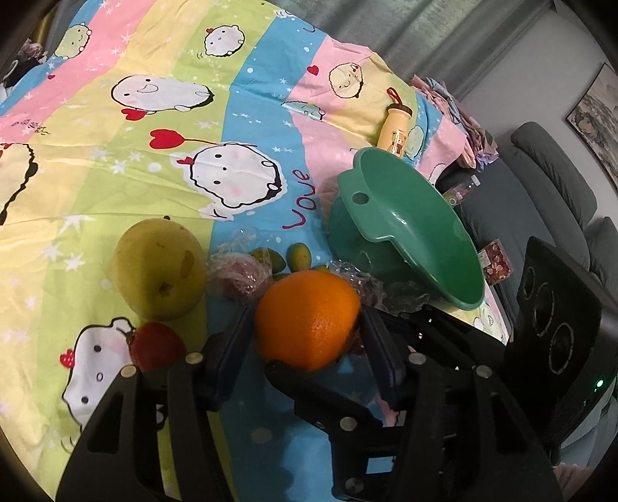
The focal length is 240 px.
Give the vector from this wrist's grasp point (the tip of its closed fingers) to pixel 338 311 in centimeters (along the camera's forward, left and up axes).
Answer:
(-2.0, -1.4, 0.7)

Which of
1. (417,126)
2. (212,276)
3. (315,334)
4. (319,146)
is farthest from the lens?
(417,126)

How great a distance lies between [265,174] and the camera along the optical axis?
0.802 feet

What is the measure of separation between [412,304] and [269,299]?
0.398 ft

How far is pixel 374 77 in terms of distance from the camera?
446mm

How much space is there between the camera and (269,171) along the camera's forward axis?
25.2 centimetres

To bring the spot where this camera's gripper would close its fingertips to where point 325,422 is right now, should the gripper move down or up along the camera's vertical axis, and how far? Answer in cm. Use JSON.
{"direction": "down", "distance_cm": 3.6}

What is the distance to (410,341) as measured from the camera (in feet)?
0.446

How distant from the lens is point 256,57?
0.336 meters

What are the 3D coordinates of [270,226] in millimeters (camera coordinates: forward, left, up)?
(204, 34, 22)

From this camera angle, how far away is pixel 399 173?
0.291m

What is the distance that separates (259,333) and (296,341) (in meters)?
0.022

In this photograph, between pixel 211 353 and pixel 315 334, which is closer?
pixel 211 353

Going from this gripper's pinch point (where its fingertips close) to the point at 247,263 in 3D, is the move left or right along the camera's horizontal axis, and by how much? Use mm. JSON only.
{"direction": "left", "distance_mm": 39}

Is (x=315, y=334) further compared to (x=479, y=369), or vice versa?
(x=315, y=334)

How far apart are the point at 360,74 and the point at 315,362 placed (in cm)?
57.1

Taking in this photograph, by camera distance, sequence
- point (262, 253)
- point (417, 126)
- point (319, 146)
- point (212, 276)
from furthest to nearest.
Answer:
1. point (417, 126)
2. point (319, 146)
3. point (262, 253)
4. point (212, 276)

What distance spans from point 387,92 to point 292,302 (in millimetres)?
598

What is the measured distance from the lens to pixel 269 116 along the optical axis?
340mm

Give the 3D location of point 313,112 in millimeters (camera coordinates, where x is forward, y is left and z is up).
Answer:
(467, -9, 315)

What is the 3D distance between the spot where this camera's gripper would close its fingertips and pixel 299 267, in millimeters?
61

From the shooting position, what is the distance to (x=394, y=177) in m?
0.293

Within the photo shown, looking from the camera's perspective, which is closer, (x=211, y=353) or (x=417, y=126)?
(x=211, y=353)

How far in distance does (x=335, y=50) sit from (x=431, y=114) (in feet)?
1.234

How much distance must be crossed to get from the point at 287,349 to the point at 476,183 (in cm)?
84.9

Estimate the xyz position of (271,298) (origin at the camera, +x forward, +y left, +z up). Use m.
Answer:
(0.114, 0.019, -0.023)

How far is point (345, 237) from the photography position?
0.643 feet
